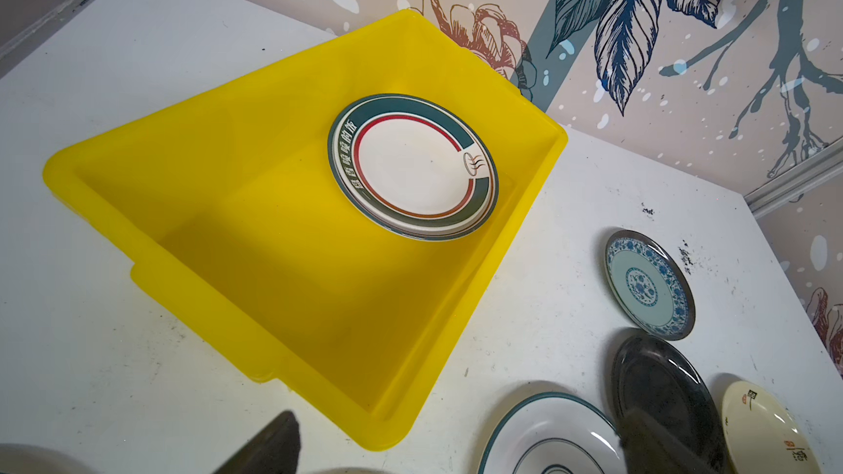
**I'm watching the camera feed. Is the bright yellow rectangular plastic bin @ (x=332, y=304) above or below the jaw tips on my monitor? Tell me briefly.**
The bright yellow rectangular plastic bin @ (x=332, y=304) appears above the jaw tips in the picture.

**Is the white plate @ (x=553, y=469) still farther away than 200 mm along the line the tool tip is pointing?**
no

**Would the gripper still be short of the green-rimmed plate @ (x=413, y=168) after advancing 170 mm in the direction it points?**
yes

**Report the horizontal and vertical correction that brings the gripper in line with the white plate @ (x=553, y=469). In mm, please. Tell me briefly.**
Go 84 mm right and 215 mm down.

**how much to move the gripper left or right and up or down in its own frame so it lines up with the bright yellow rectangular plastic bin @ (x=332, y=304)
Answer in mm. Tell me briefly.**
The gripper should go 112 mm left and 92 mm down.

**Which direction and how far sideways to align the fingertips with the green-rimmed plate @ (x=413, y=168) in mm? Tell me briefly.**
52 mm left to line up with the green-rimmed plate @ (x=413, y=168).

